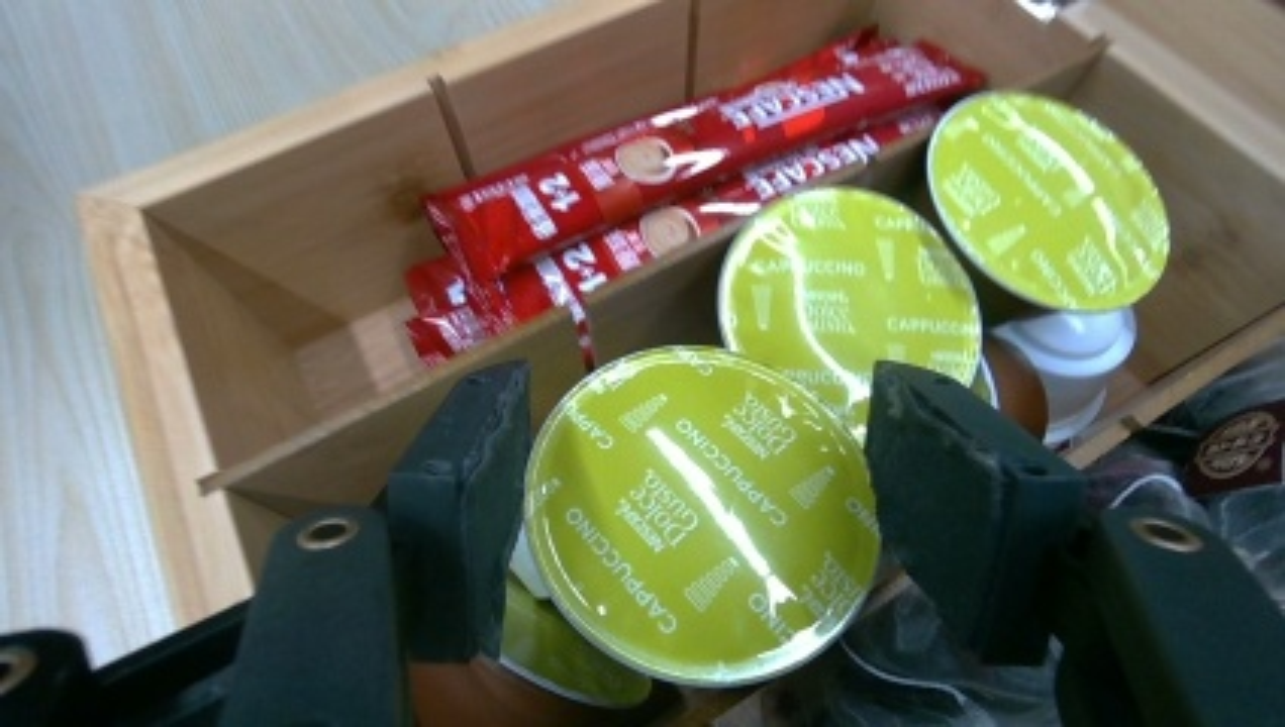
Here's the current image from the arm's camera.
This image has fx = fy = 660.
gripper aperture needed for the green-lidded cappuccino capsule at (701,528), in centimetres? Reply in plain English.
The width across the green-lidded cappuccino capsule at (701,528) works out to 4.4 cm.
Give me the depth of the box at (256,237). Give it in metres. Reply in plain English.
The estimated depth of the box at (256,237) from the camera is 0.157 m.
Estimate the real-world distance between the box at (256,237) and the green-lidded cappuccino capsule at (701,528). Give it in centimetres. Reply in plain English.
The segment joining the box at (256,237) and the green-lidded cappuccino capsule at (701,528) has a length of 13.5 cm.
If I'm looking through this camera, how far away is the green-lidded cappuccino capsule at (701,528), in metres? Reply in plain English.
The range from the camera to the green-lidded cappuccino capsule at (701,528) is 0.082 m.
